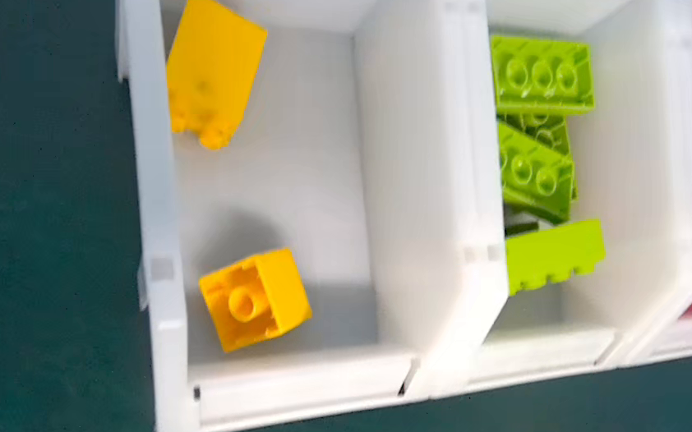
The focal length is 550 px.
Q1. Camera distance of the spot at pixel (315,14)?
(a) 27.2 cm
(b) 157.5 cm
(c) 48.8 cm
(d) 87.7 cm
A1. a

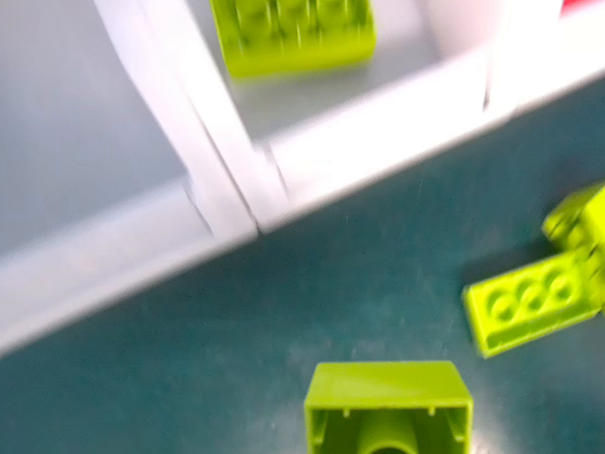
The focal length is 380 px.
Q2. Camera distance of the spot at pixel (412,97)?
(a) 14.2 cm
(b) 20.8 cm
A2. a

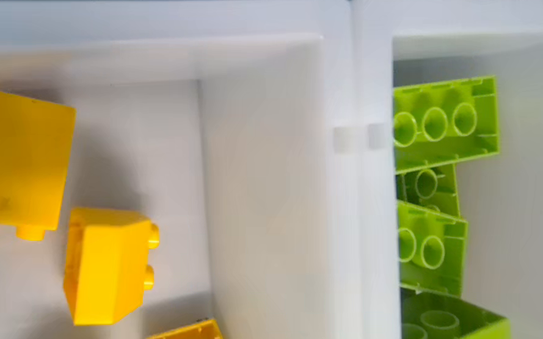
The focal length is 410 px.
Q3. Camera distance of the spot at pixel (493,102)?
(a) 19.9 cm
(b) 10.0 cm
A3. a

